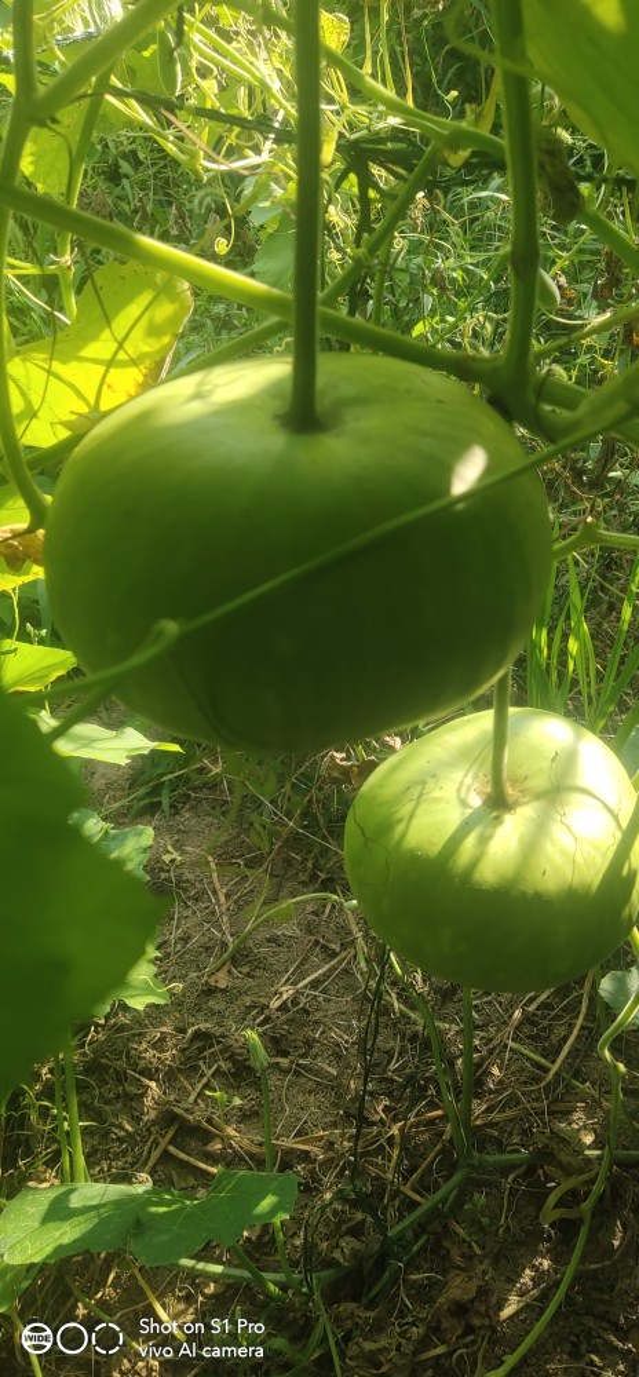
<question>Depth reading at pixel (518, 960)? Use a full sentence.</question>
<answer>The camera sees pixel (518, 960) at a depth of 76.9 centimetres.</answer>
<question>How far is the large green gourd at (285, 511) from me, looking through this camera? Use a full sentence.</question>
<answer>In this image, the depth of the large green gourd at (285, 511) is roughly 52.0 centimetres.</answer>
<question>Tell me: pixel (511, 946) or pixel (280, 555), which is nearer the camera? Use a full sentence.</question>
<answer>Weighing pixel (511, 946) against pixel (280, 555) for camera distance, the nearer is pixel (280, 555).</answer>
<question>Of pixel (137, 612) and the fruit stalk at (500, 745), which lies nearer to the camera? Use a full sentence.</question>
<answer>Of the fruit stalk at (500, 745) and pixel (137, 612), the one nearer the lens is pixel (137, 612).</answer>
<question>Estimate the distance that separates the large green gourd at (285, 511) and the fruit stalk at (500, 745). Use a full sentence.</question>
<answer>The large green gourd at (285, 511) and the fruit stalk at (500, 745) sit about 27.5 centimetres from each other.</answer>
